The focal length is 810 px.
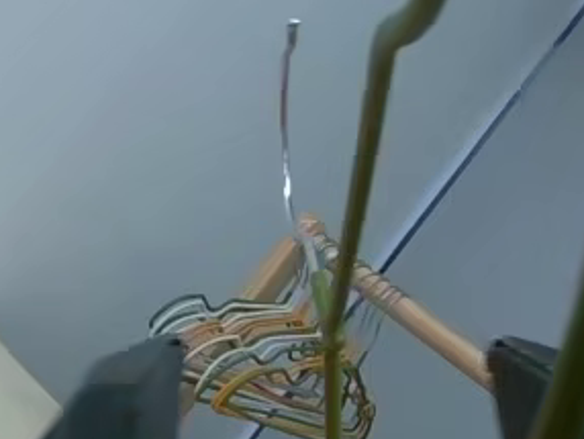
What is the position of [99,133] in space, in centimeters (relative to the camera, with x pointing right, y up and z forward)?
(-21.3, 9.3, 89.7)

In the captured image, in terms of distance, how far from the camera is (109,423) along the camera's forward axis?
0.243ft

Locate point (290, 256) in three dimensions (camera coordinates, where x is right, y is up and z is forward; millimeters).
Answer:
(-3, -40, 858)

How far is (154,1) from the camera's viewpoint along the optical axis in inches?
33.81

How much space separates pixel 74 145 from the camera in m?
0.878

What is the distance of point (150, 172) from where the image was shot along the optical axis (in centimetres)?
100.4

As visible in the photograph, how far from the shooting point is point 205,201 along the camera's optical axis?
3.726 ft

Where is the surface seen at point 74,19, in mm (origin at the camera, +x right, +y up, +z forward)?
(-209, 191, 792)

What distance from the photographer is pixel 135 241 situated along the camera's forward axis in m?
1.062

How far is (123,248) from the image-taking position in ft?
3.433

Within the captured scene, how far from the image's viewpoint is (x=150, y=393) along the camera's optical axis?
0.082 meters

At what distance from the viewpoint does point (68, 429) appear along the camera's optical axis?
7.3cm
